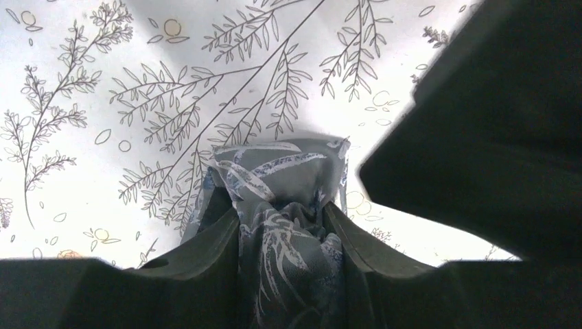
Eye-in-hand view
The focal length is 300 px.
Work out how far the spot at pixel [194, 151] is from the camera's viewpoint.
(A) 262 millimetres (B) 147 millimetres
B
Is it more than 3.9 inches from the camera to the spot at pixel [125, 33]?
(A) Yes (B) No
A
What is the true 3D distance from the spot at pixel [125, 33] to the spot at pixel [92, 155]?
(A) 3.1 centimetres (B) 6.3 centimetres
B
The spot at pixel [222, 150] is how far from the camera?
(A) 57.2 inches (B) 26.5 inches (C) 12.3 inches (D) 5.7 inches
D
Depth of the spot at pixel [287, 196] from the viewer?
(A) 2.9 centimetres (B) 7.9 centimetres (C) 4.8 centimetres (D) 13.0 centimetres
D
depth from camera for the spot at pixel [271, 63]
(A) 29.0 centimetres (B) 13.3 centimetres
B
